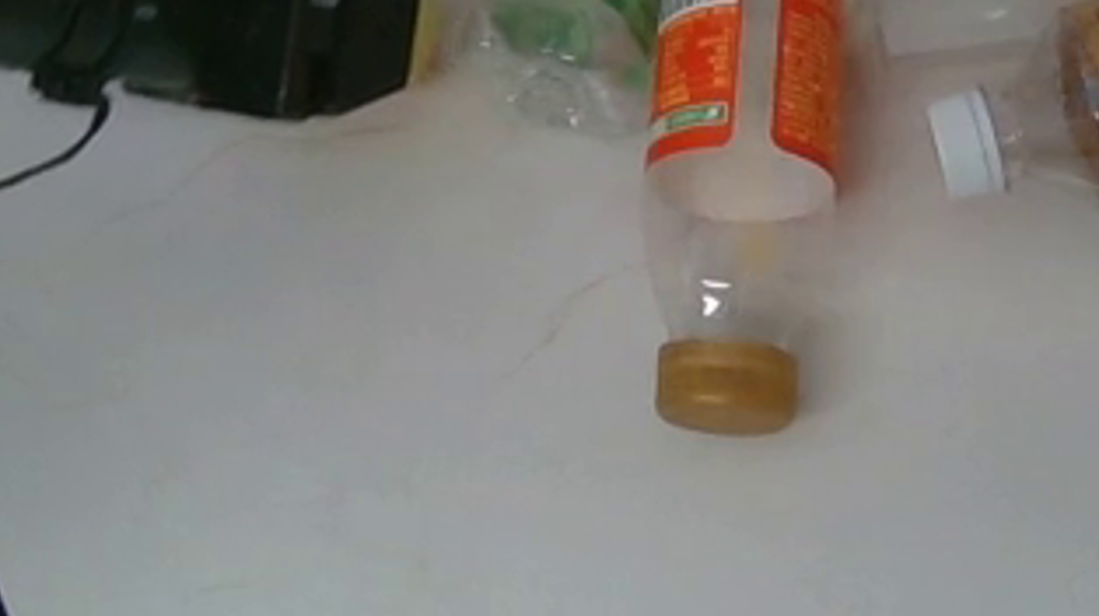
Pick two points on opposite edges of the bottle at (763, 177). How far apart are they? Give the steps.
Real size ~ 5.6 cm
Endpoints: (645, 168), (834, 183)
Size in pixels = sqrt((834 - 645)**2 + (183 - 168)**2) = 190 px
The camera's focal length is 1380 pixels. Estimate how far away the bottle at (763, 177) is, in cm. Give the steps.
Depth = focal length * real size / size in pixels = 1380 * 5.6 / 190 = 40.7 cm
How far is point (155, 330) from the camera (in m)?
0.484
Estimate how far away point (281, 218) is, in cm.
49.5
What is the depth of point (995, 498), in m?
0.382
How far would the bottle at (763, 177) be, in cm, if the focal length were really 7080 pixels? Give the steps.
Depth = focal length * real size / size in pixels = 7080 * 5.6 / 190 = 208.7 cm
